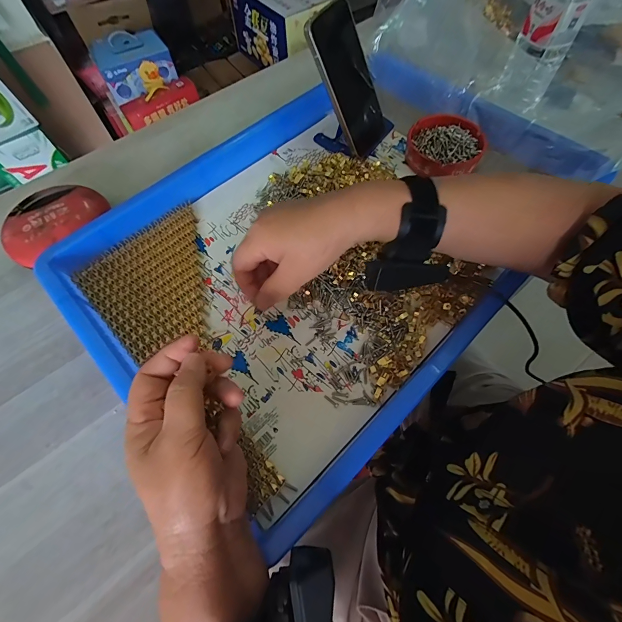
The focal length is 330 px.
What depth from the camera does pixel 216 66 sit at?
1.624m

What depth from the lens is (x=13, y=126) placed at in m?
1.184

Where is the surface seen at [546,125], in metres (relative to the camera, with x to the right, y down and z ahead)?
(0.300, -0.236, 0.415)

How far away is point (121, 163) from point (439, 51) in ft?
1.872

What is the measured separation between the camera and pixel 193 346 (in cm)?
23.5

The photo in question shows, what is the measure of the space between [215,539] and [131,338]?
21.8cm

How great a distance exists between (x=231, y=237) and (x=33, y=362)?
26.9 centimetres

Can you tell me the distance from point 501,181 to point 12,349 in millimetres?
542

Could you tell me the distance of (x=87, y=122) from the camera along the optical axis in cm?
145.2

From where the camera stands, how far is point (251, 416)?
0.305m

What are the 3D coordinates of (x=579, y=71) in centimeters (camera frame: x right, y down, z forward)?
(46.8, -41.7, 56.6)

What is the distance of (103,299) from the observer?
0.359 metres

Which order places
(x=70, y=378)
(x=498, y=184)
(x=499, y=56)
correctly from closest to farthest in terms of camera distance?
1. (x=498, y=184)
2. (x=70, y=378)
3. (x=499, y=56)

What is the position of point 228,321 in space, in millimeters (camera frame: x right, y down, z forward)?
(-87, 11, 351)

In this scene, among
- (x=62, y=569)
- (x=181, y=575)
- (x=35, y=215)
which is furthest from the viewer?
(x=35, y=215)

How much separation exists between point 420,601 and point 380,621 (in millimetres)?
197

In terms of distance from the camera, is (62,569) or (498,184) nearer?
(498,184)

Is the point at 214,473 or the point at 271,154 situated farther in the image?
the point at 271,154

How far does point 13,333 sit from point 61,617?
0.301 meters

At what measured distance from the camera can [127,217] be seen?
38.7cm

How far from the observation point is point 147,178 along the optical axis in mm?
519

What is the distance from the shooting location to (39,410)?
35.5 cm

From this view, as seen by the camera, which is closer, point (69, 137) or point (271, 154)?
point (271, 154)
